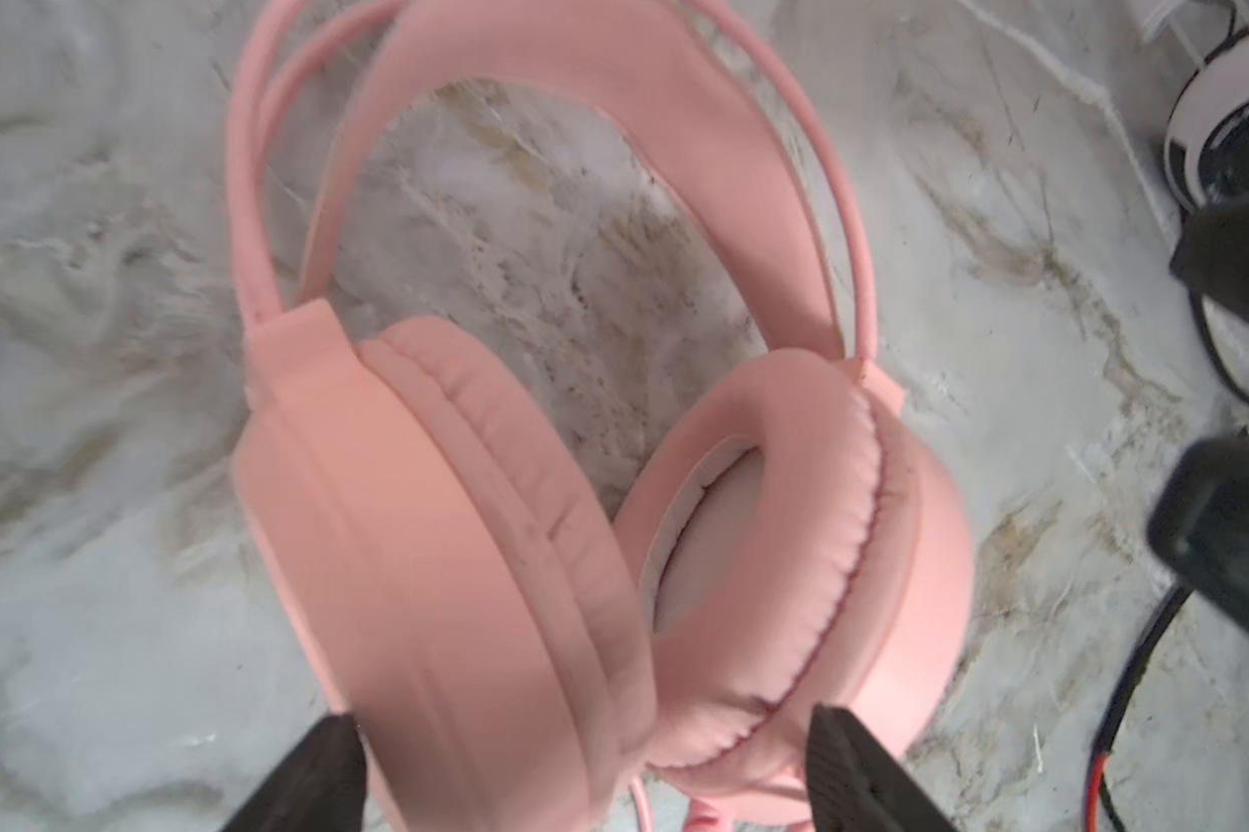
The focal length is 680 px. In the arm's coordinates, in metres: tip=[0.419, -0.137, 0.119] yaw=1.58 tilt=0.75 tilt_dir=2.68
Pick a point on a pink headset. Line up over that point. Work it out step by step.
Pink headset: at (539, 650)
Going straight down, the gripper lands at: (564, 744)
Error right in the image: about -0.005 m
Error up in the image: about 0.013 m
Image right, in the arm's axes = (cos(yaw), sin(yaw)) = (cos(1.58), sin(1.58)) = (-0.009, 1.000)
Image up, in the arm's axes = (-sin(yaw), cos(yaw)) = (-1.000, -0.009)
Move = error right * image right + error up * image up = -0.005 * (-0.009, 1.000) + 0.013 * (-1.000, -0.009) = (-0.013, -0.005) m
Target = tip + move = (0.419, -0.137) + (-0.013, -0.005) = (0.406, -0.142) m
Distance to move = sqrt((-0.013)^2 + (-0.005)^2) = 0.014 m
Lined up before moving (within 0.02 m)? 0.014 < 0.02, so yes
